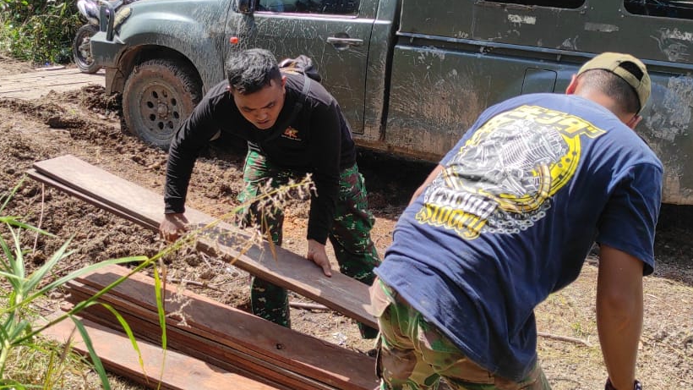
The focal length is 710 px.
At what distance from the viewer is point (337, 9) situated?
18.2 feet

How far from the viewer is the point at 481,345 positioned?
6.55 feet

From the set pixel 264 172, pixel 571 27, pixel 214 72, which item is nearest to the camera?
pixel 264 172

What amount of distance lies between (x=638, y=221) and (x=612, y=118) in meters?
0.33

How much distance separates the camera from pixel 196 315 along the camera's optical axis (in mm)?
3270

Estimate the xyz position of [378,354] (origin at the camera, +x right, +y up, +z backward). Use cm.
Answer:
(10, -53, -239)

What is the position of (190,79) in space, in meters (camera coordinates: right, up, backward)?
(-1.38, 1.02, -6.18)

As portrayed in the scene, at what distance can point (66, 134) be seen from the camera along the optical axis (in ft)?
21.1

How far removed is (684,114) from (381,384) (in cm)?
353

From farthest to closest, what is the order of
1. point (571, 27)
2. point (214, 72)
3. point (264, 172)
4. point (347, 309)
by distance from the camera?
point (214, 72)
point (571, 27)
point (264, 172)
point (347, 309)

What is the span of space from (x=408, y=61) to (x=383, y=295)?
3.46 meters

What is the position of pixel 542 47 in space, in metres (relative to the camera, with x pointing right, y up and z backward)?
(1.38, 1.04, -5.08)

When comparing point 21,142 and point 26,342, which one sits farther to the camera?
point 21,142

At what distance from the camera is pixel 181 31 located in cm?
607

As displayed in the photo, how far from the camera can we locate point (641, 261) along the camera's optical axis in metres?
1.94

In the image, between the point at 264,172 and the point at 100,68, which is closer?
the point at 264,172

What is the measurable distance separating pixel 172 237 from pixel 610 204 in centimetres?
190

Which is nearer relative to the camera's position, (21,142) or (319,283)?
(319,283)

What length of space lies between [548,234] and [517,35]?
3.41m

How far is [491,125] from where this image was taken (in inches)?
86.0

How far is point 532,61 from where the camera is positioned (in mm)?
5103

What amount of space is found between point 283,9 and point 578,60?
2.32 m

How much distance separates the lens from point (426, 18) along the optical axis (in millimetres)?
5291
